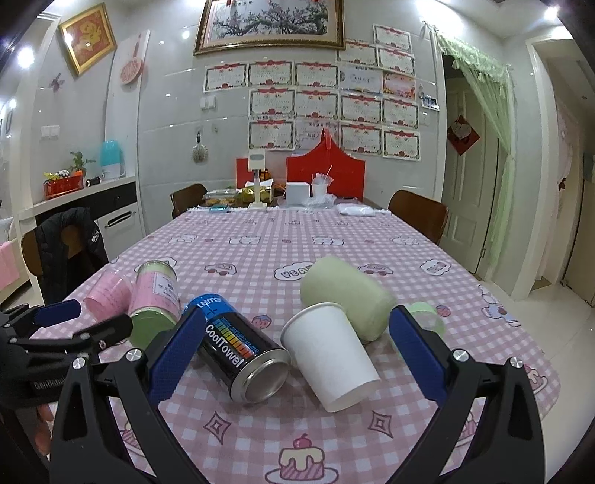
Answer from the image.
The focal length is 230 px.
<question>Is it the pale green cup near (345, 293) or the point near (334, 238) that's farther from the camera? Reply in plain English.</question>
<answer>Of the pale green cup near (345, 293) and the point near (334, 238), the one farther from the camera is the point near (334, 238).</answer>
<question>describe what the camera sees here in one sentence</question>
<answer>A gripper with blue pads reaches over a table with a pink checked cloth, where several cups and cans lie in front of it, in a room with certificates on the far wall.</answer>
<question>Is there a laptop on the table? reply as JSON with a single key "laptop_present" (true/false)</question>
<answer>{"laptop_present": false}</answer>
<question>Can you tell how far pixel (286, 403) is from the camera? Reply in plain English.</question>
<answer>From the viewpoint of this photo, pixel (286, 403) is 17.5 centimetres away.</answer>
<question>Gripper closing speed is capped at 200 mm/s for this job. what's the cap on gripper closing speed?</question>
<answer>200 mm/s</answer>
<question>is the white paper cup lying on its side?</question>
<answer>Yes, it's tipped over.</answer>
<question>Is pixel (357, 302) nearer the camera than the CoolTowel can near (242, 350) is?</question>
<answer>nope</answer>
